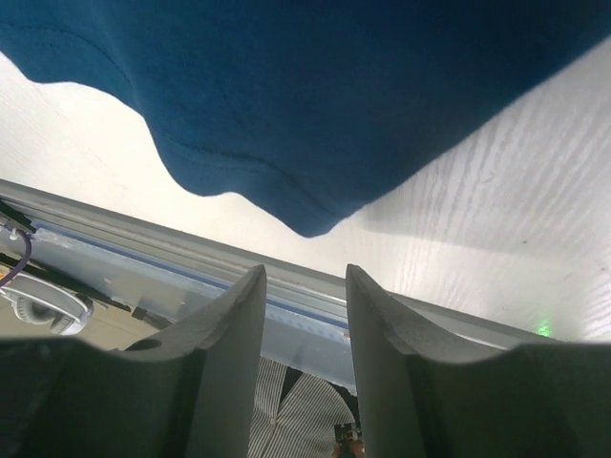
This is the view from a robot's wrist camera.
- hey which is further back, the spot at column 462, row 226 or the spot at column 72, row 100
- the spot at column 72, row 100
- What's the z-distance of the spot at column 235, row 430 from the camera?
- roughly 9 cm
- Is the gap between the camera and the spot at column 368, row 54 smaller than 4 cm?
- nope
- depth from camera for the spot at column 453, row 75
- roughly 8 cm
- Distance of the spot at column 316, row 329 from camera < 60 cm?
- yep
